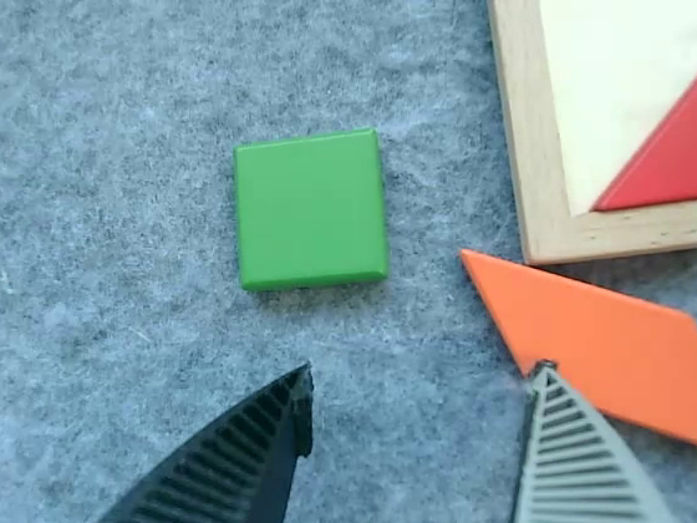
The true width of the green square is 3.4 centimeters.
The orange parallelogram is at a depth of 11.7 centimeters.
